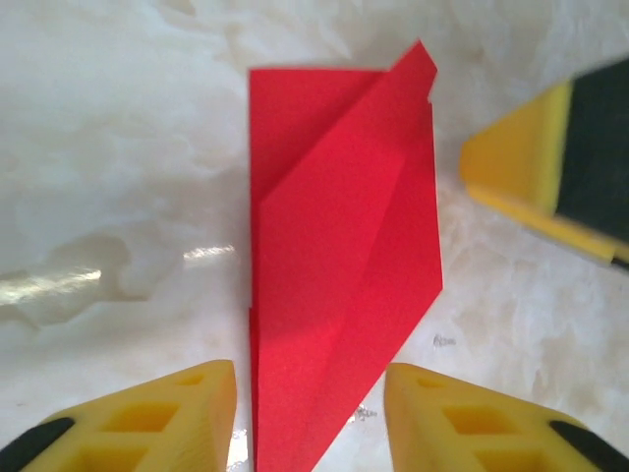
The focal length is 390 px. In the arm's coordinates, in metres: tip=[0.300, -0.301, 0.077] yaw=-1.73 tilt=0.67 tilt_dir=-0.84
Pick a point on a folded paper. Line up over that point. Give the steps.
Folded paper: at (334, 256)
Where the gripper would land: (237, 333)
Offset right in the picture ≈ 0.036 m
Offset up in the picture ≈ 0.031 m
Picture right, in the arm's axes = (cos(yaw), sin(yaw)) = (cos(-1.73), sin(-1.73)) = (-0.159, -0.987)
Picture up, in the arm's axes = (-sin(yaw), cos(yaw)) = (0.987, -0.159)
Move = offset right · picture right + offset up · picture up = 0.036 · (-0.159, -0.987) + 0.031 · (0.987, -0.159) = (0.025, -0.040) m
Goal = tip + move = (0.300, -0.301) + (0.025, -0.040) = (0.325, -0.341) m
Distance to move = √(0.025² + (-0.040)²) = 0.047 m
Lined up before moving (within 0.02 m)? 0.047 ≥ 0.02, so no
